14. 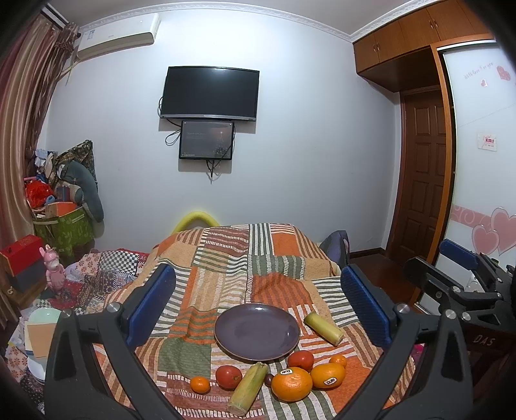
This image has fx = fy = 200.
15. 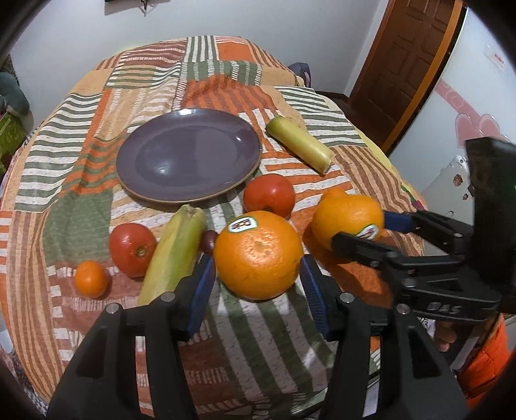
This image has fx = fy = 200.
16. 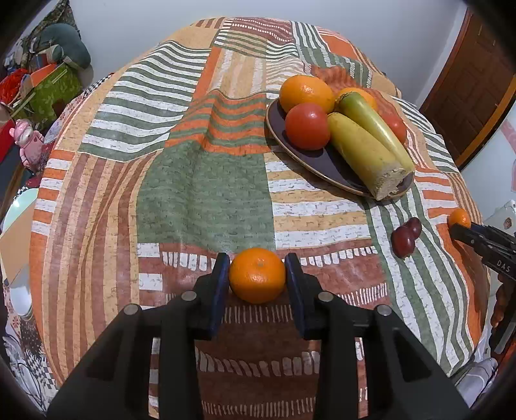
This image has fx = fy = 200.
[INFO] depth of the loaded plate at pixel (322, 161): 17.9 cm.
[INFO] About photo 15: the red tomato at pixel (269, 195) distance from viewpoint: 17.4 cm.
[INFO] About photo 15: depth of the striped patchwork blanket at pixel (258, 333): 12.2 cm.
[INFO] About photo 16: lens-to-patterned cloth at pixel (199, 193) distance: 15.0 cm.
